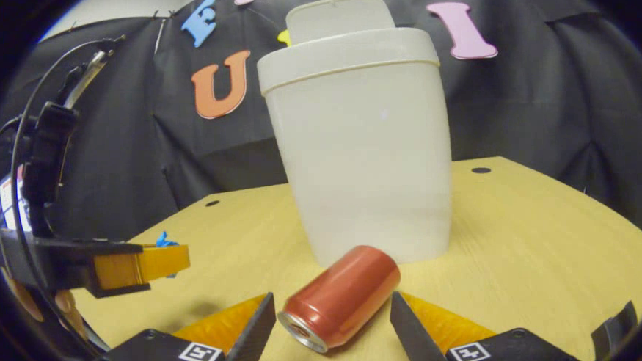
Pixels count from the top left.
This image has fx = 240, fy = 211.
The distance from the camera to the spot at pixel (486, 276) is 0.185 m.
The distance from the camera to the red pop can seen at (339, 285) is 0.165 m.
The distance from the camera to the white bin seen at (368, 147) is 0.225 m.
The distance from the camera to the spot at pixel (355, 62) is 0.197 m.
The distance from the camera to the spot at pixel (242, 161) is 0.864 m.
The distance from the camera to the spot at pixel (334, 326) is 0.135 m.
